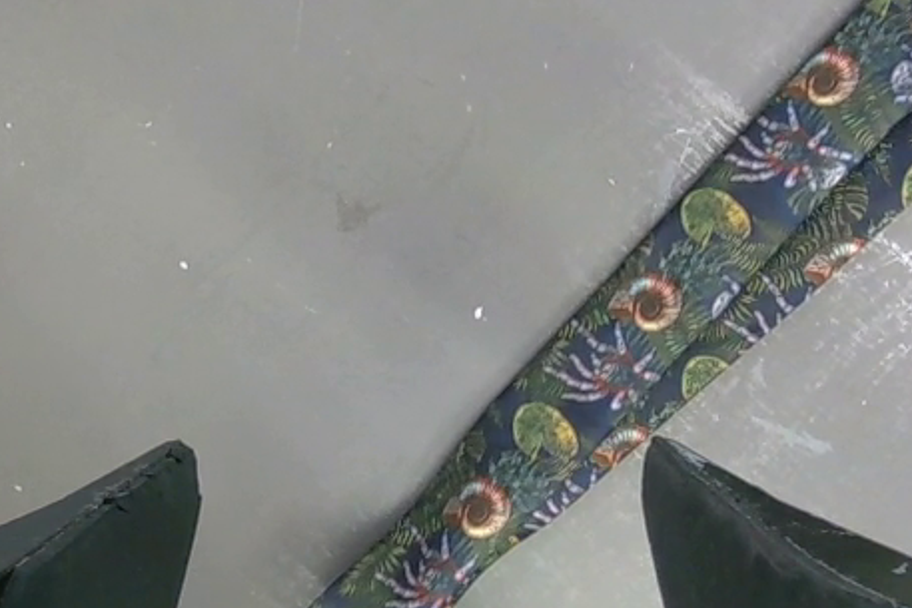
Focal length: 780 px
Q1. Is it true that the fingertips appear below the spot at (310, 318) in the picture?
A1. Yes.

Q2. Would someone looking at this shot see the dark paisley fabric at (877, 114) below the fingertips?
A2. No.

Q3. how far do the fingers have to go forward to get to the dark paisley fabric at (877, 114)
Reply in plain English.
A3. 5.7 inches ahead.

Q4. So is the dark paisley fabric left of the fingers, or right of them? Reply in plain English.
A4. For the dark paisley fabric, it's right.

